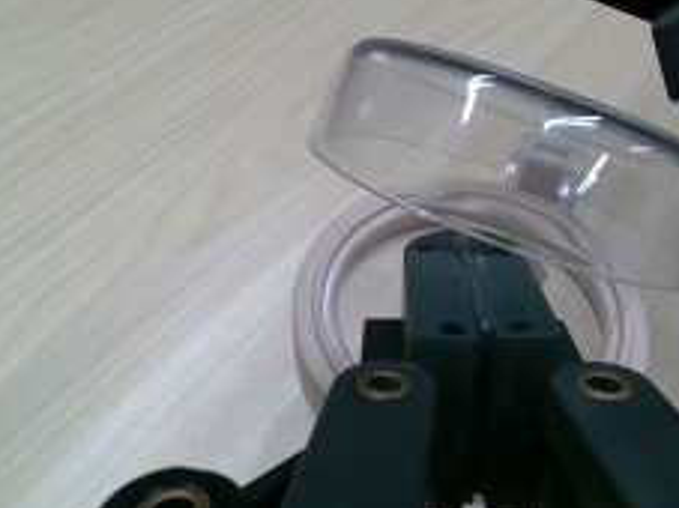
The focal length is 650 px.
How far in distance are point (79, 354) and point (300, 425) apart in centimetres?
8.7

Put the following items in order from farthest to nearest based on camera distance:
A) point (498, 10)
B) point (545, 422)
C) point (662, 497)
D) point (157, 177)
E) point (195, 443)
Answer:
point (498, 10)
point (157, 177)
point (195, 443)
point (545, 422)
point (662, 497)

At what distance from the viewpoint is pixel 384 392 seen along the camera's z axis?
0.240 feet

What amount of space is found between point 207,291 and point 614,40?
0.289 m

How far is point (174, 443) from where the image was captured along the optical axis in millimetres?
223

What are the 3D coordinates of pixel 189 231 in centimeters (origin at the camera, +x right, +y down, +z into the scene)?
(-6.2, -0.9, 28.6)

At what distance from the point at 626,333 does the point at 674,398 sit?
0.115 m

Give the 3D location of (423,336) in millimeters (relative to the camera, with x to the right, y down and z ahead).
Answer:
(11, 10, 81)

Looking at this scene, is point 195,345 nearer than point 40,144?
Yes

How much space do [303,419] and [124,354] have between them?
7.2 centimetres

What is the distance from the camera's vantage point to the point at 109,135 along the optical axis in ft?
1.068

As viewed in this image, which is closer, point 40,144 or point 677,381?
point 677,381

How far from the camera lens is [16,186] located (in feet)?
0.996

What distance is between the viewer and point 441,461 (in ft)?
0.272

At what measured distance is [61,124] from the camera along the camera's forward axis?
332 mm

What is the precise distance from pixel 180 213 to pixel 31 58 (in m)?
0.146

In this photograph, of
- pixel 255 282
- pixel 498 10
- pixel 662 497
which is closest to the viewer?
pixel 662 497

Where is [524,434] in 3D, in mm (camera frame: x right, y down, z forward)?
(24, 23, 81)

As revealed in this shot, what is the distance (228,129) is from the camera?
0.329 metres

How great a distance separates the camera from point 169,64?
36.4 cm

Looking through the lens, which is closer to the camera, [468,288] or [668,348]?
[468,288]

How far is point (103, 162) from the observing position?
31.3 cm

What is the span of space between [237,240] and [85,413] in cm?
9.1
